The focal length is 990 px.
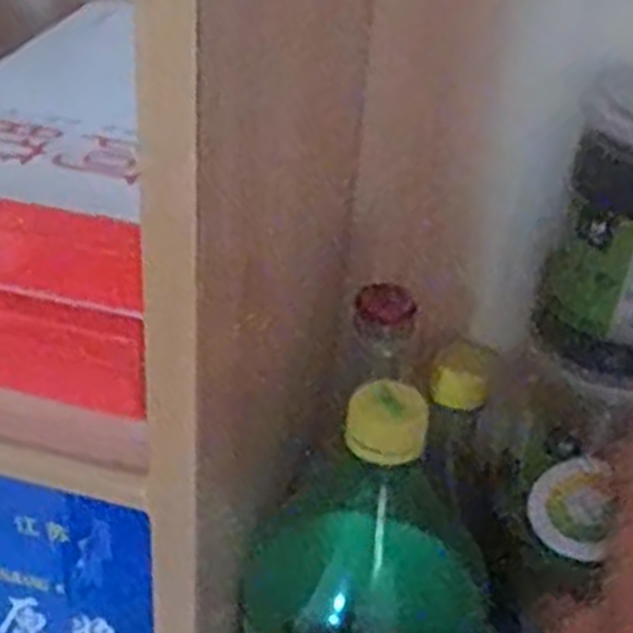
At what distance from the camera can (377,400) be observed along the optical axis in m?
0.37

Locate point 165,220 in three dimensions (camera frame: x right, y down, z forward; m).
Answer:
(-0.041, -0.026, 0.266)

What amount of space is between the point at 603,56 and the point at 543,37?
0.03m

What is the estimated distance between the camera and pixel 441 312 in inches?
22.38

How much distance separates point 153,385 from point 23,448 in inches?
2.69

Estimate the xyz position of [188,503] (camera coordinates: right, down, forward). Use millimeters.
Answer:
(-43, 62, 324)

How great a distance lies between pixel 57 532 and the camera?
0.43 m

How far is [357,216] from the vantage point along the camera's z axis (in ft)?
1.83

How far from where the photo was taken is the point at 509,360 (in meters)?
0.55

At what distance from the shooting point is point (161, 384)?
0.30 meters

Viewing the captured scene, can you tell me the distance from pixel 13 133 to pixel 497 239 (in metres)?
0.29

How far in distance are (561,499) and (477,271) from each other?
171 millimetres

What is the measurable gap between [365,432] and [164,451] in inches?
3.34

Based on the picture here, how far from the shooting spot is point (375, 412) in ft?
1.21

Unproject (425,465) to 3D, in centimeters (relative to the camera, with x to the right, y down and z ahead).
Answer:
(6.0, 8.3, 55.0)

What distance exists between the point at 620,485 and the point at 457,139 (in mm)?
209

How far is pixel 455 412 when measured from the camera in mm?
552

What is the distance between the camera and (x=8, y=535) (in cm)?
44.4
